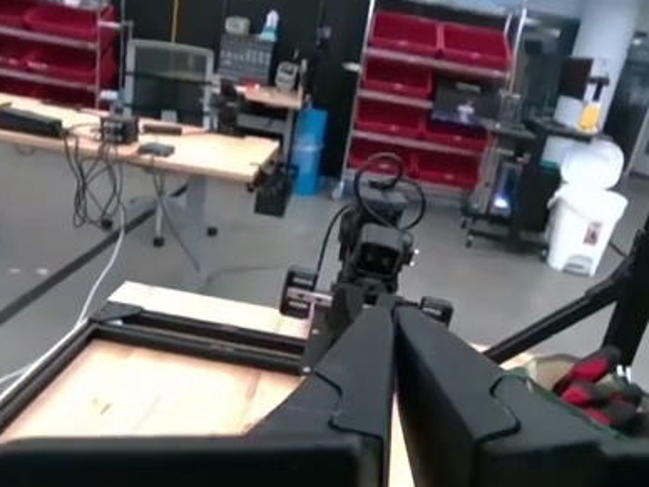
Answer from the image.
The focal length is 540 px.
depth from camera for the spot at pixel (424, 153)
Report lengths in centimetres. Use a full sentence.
Seen from the camera, the spot at pixel (424, 153) lies at a depth of 467.6 cm.
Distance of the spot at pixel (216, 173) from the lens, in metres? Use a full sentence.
The camera sees the spot at pixel (216, 173) at a depth of 2.038 m.
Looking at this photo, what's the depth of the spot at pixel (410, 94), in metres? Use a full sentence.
The distance between the lens and the spot at pixel (410, 94) is 4.302 m.
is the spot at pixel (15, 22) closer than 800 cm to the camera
Yes.
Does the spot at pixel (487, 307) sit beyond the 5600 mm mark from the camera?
No.
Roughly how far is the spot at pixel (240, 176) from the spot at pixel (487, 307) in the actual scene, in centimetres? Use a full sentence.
The vector from the spot at pixel (240, 176) to the spot at pixel (487, 307) has a length of 181.0 cm.
